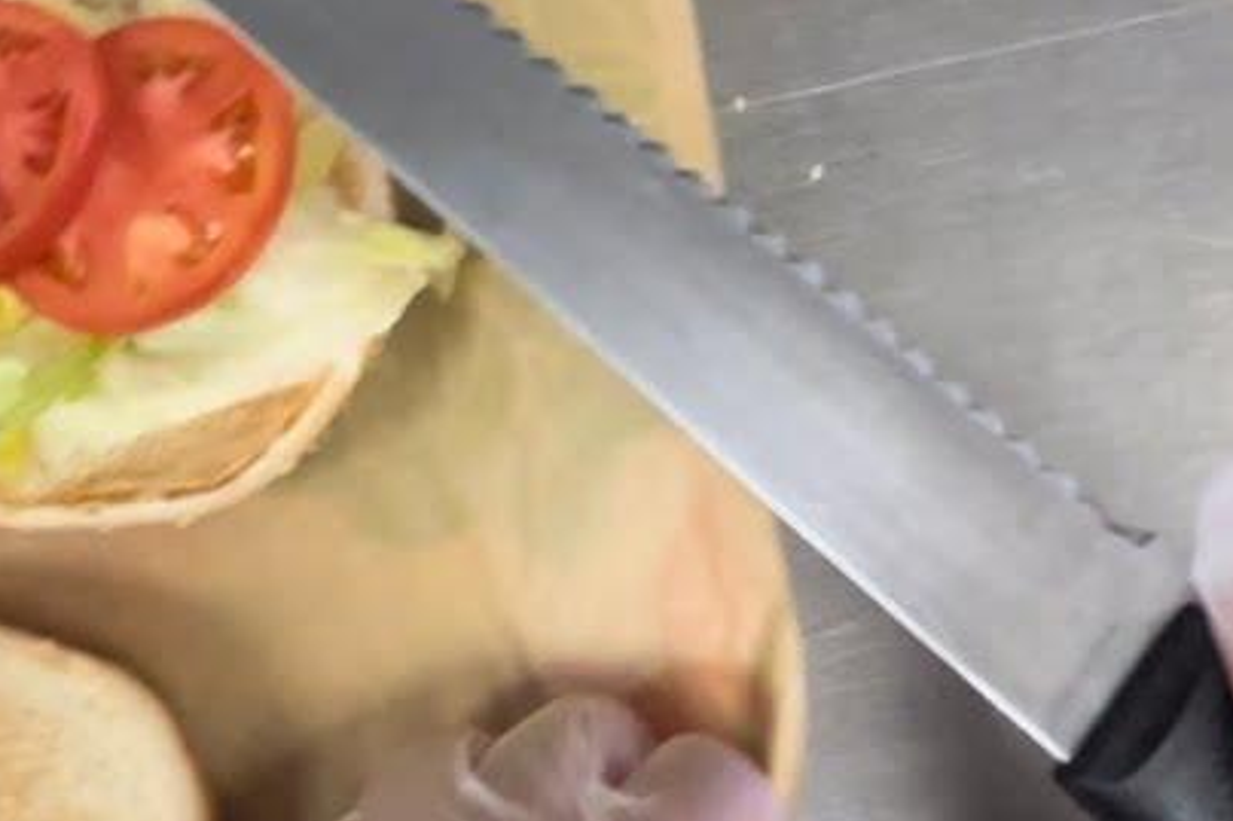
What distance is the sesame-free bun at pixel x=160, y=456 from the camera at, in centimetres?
62.1 cm

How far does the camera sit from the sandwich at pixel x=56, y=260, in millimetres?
603 mm

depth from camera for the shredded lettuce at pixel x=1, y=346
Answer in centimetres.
61.1 cm

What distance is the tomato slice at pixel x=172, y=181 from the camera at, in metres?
0.599 m

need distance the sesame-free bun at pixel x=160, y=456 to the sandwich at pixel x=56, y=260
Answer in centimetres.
4.3 cm

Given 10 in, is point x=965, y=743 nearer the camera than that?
no

